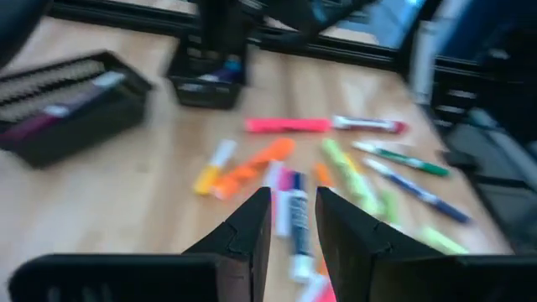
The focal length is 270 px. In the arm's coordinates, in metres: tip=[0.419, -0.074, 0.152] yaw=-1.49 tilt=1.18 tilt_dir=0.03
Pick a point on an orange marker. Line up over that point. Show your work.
Orange marker: at (228, 184)
Where the gripper would land: below the picture
Error right in the picture ≈ -0.038 m
Error up in the picture ≈ 0.123 m
Picture right, in the arm's axes = (cos(yaw), sin(yaw)) = (cos(-1.49), sin(-1.49)) = (0.081, -0.997)
Picture up, in the arm's axes = (-sin(yaw), cos(yaw)) = (0.997, 0.081)
Move = error right × picture right + error up × picture up = -0.038 × (0.081, -0.997) + 0.123 × (0.997, 0.081) = (0.120, 0.048) m
Goal = tip + move = (0.419, -0.074) + (0.120, 0.048) = (0.539, -0.026) m
Length of the move = √(0.120² + 0.048²) = 0.129 m
Lined up before moving (within 0.02 m)? 0.129 ≥ 0.02, so no
